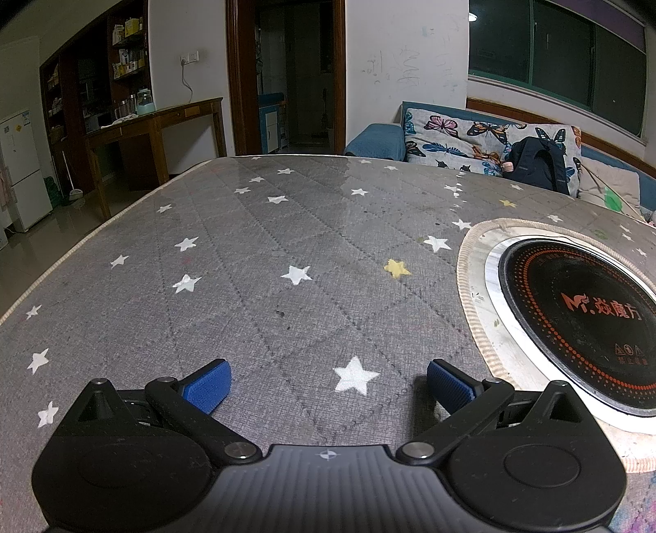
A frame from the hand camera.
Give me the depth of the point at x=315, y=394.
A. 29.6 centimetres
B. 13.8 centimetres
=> B. 13.8 centimetres
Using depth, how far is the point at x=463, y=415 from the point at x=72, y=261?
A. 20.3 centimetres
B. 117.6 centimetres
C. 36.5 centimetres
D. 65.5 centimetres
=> C. 36.5 centimetres
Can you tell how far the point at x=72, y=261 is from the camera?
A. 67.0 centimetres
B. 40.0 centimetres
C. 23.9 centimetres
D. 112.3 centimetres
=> C. 23.9 centimetres
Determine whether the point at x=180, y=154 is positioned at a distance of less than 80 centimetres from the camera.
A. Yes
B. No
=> B. No
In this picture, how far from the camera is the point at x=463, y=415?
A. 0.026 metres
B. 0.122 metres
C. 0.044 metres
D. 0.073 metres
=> D. 0.073 metres
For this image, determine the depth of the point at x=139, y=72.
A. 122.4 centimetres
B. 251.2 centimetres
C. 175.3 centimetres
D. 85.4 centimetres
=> C. 175.3 centimetres
